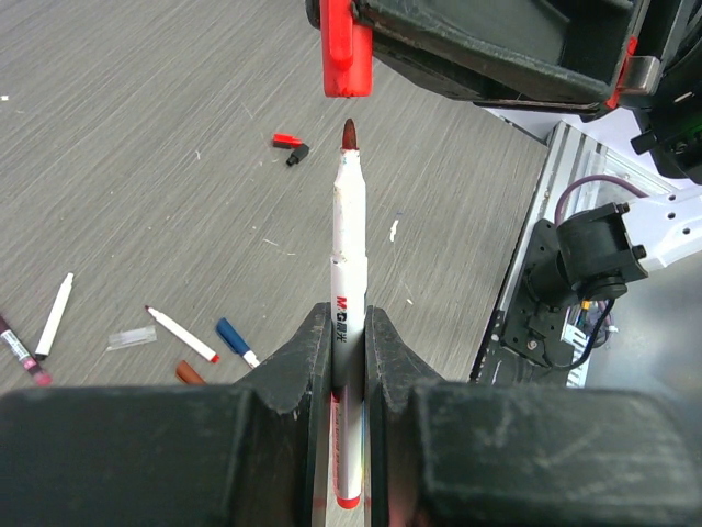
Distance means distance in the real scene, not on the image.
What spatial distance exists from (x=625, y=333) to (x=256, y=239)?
0.48 m

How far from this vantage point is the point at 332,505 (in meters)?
0.39

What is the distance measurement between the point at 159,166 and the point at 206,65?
168 mm

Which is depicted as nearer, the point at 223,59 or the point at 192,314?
the point at 192,314

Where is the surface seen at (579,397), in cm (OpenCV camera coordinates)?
(1.8, 1.1, 3.4)

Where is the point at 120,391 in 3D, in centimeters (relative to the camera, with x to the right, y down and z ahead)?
(-1.9, 1.0, 3.5)

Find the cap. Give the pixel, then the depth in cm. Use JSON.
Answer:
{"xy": [346, 49], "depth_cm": 9.1}

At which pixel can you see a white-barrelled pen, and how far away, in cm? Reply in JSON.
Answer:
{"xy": [349, 253], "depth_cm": 11.2}

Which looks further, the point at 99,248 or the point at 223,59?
the point at 223,59

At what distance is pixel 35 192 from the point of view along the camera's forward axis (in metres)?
0.43

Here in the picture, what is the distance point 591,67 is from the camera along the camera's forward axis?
0.390ft

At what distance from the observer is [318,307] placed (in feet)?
0.46

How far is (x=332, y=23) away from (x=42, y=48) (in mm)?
585

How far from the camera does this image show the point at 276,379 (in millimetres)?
84

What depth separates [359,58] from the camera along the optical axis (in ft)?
0.31

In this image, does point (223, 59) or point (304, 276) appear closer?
point (304, 276)

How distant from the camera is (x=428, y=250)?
0.53m

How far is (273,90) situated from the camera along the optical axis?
566 millimetres

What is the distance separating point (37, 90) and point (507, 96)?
548 millimetres
